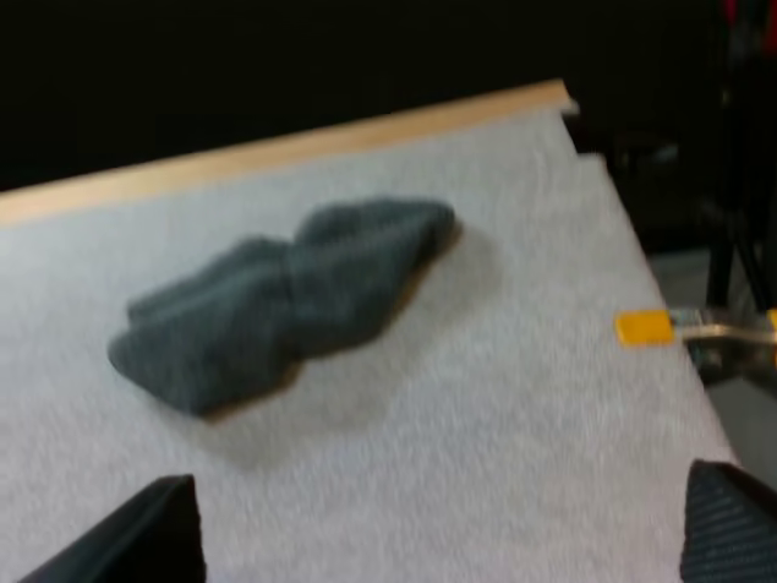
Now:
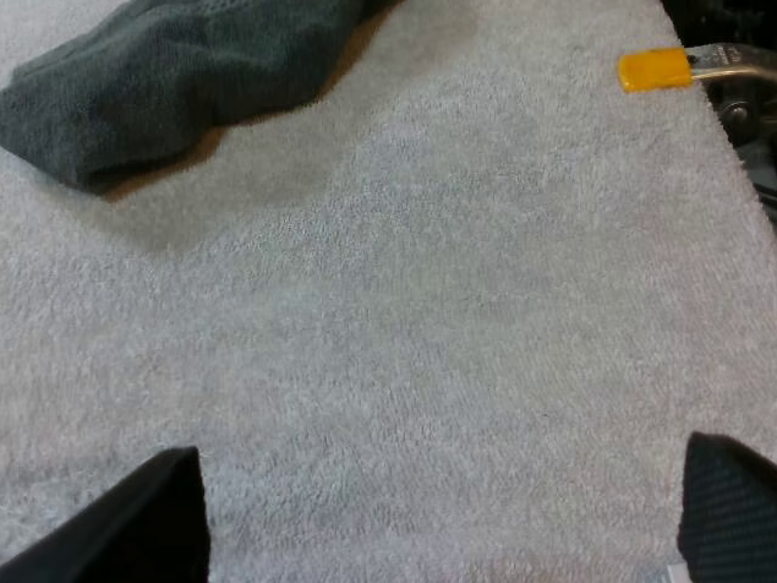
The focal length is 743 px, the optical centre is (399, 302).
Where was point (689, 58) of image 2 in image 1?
[671, 318]
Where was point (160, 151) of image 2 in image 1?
[253, 384]
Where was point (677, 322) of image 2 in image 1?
[668, 554]
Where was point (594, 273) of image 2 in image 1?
[601, 505]
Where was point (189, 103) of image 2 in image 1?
[277, 346]
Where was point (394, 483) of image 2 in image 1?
out of view
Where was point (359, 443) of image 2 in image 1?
out of view
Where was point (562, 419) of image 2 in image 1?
out of view
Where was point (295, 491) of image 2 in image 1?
out of view
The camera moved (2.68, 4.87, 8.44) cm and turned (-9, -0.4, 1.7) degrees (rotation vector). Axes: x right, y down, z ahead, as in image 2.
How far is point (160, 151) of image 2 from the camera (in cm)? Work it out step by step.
In image 1: (253, 384)
Lens distortion: small
Corrected for the turn = (253, 384) rotated by (9, 0.4, -1.7) degrees = (260, 271)
Disparity in y = 271 - 151 = 120 px
Pixels from centre = 271 - 302 = -31 px
Depth = (focal length · move down - pixels from centre · move ahead) / disparity = (743 · 4.87 - (-31) · 8.44) / 120 = (3618.41 - (-261.64)) / 120 = 3880.05 / 120 = 32.3 cm
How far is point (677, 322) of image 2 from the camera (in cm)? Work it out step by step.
In image 1: (668, 554)
Lens distortion: small
Corrected for the turn = (668, 554) rotated by (9, 0.4, -1.7) degrees = (669, 422)
Disparity in y = 422 - 322 = 100 px
Pixels from centre = 422 - 302 = 120 px
Depth = (focal length · move down - pixels from centre · move ahead) / disparity = (743 · 4.87 - 120 · 8.44) / 100 = (3618.41 - 1012.8) / 100 = 2605.61 / 100 = 26.1 cm
